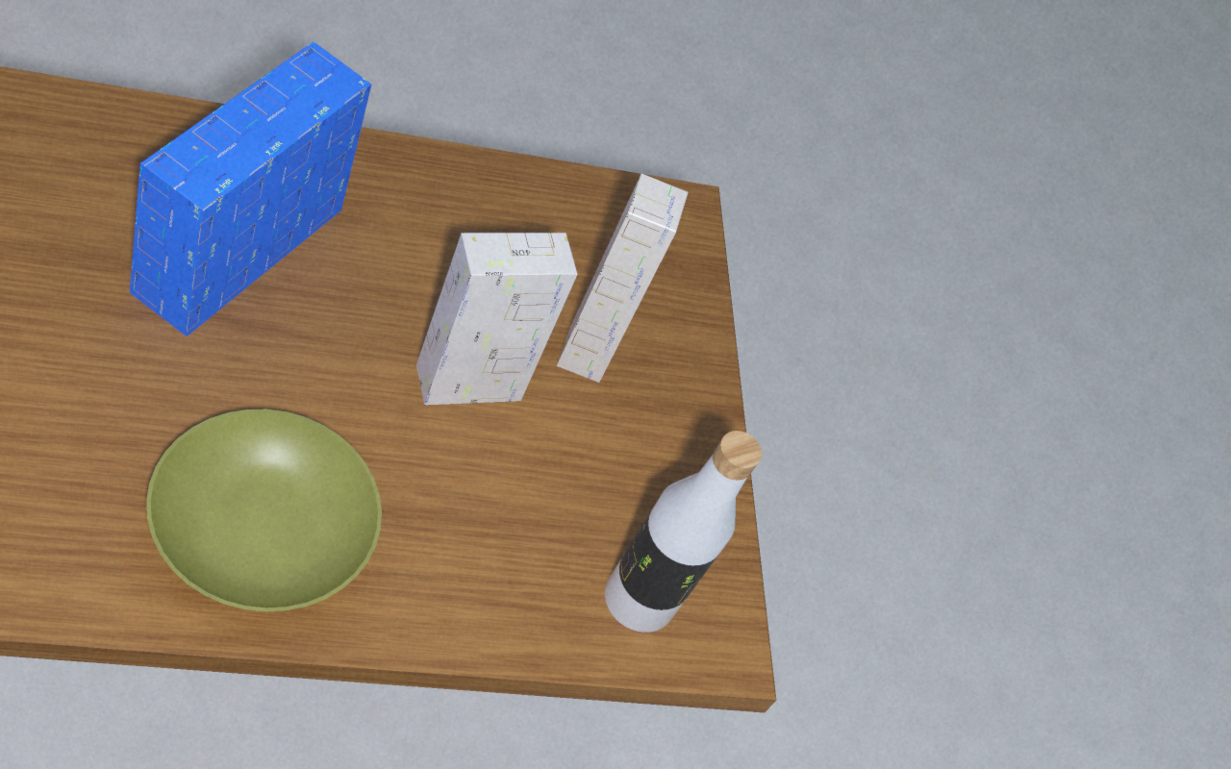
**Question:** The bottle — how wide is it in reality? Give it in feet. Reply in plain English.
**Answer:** Best guess: 0.2 feet.

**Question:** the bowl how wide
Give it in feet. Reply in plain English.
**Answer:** I'd put it at 0.6 feet.

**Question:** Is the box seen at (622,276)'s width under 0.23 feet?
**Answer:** yes

